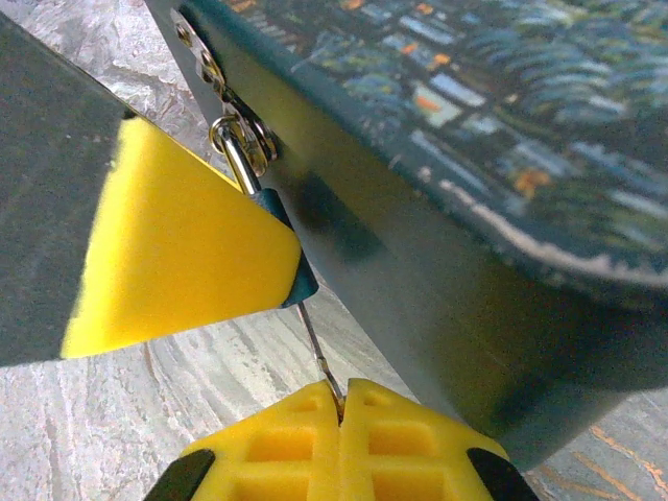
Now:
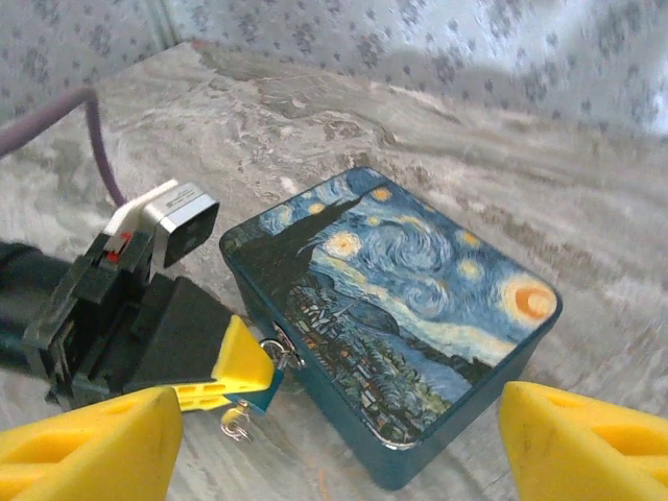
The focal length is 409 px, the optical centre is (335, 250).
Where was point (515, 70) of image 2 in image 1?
out of view
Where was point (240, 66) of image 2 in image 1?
out of view
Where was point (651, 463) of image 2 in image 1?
on the gripper
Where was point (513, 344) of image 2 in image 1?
out of view
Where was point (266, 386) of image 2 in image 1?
moved
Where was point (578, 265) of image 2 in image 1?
out of view
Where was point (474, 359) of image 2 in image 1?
out of view
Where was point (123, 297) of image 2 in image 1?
moved
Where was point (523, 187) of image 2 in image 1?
out of view
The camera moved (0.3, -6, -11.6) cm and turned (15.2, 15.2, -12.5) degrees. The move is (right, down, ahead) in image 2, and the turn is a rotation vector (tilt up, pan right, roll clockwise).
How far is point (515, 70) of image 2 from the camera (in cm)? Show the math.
In image 1: out of view, so can't triangulate
Depth ≈ 49.3 cm
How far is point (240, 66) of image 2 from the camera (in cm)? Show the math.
In image 1: out of view, so can't triangulate
Depth ≈ 64.9 cm
